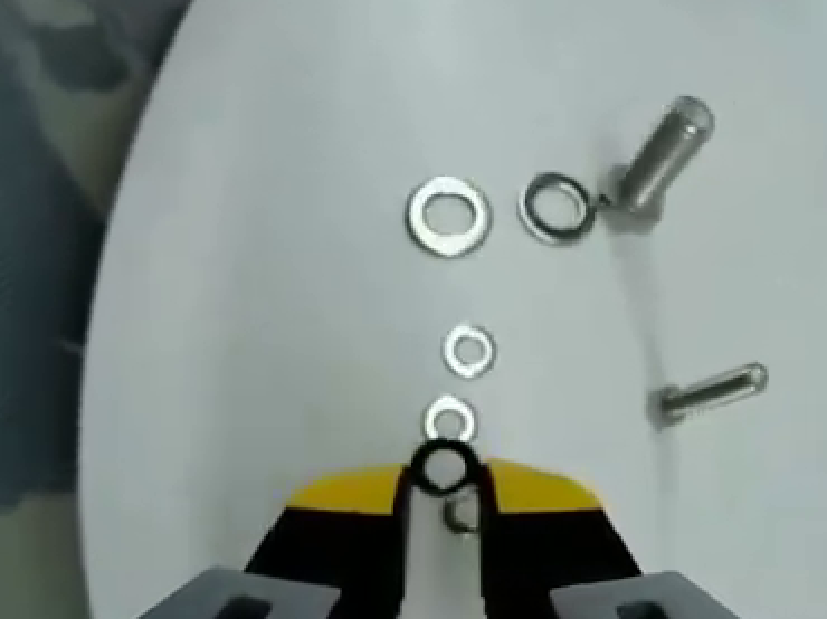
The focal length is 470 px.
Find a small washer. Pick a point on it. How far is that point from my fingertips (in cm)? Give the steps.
Where the fingertips would meet: at (441, 473), depth ≈ 12.5 cm
Small washer: at (548, 182), depth ≈ 20.6 cm
Forward = object depth − fingertip depth = 20.6 − 12.5 = 8.1 cm
Right of the fingertips ≈ 5.0 cm
Down from the fingertips ≈ -9.5 cm
Distance = √(forward² + right² + down²) = √(8.1² + 5.0² + (-9.5)²) = 13.4 cm
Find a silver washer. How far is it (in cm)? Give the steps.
Location: (448, 246)
Opposite edges: (421, 189), (477, 244)
Span in the image = √((477 − 421)² + (244 − 189)²) = 78 px
True span ≈ 3.4 cm
Distance from the camera = focal length × true span / span in the image = 470 × 3.4 / 78 = 20.5 cm
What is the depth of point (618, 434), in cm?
16.1
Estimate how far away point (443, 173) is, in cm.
20.6
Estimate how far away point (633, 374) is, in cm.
17.1
